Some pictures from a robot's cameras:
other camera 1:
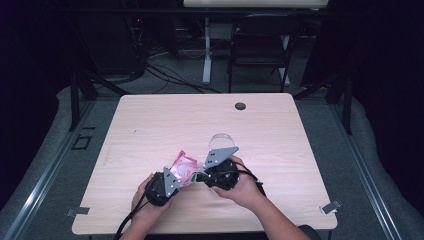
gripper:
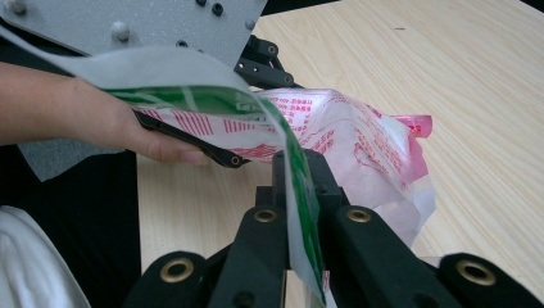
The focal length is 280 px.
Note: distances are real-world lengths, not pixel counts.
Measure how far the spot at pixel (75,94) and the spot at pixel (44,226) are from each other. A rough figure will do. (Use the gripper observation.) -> 0.21 metres
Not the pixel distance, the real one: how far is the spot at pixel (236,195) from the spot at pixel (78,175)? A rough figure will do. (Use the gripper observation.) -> 0.25 metres
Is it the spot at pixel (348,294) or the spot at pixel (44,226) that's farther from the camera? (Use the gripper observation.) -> the spot at pixel (44,226)
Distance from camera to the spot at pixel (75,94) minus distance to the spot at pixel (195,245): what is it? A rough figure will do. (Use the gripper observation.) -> -0.04 metres
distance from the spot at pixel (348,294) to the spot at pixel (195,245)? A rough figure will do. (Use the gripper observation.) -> 0.19 metres
